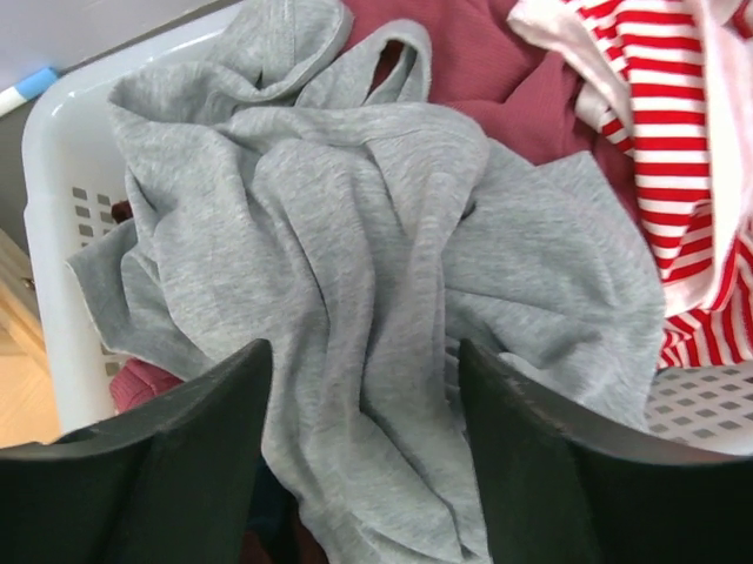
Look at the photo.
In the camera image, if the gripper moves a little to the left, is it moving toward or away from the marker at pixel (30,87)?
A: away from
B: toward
B
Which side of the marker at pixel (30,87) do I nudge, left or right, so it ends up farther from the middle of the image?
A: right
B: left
A
